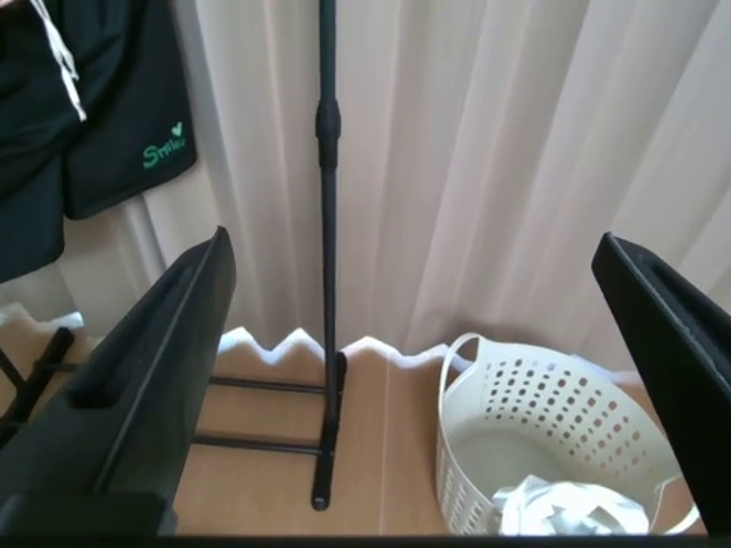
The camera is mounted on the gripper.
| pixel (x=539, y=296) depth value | 47 in |
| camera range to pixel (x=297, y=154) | 39 in |
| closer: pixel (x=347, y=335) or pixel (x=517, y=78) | pixel (x=517, y=78) |
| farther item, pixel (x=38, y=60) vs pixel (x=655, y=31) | pixel (x=655, y=31) |
